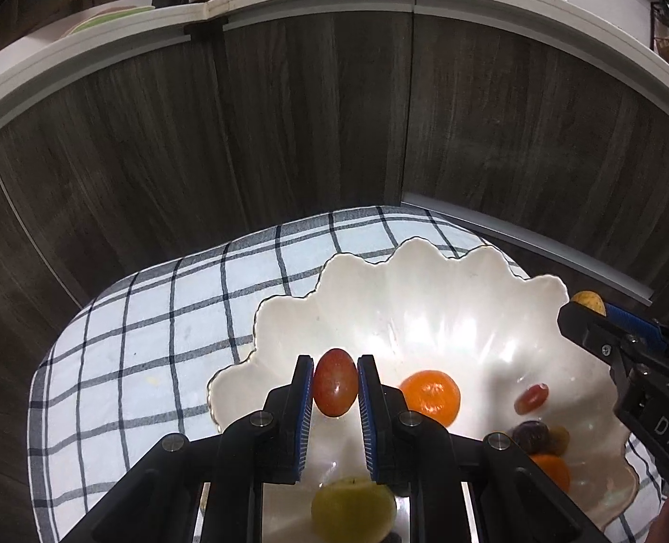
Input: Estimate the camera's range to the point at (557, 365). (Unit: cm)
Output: 17.3 centimeters
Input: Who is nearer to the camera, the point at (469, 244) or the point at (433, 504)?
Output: The point at (433, 504)
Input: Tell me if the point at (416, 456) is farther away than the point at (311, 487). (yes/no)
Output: No
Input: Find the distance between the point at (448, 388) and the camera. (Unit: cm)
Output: 16.3 centimeters
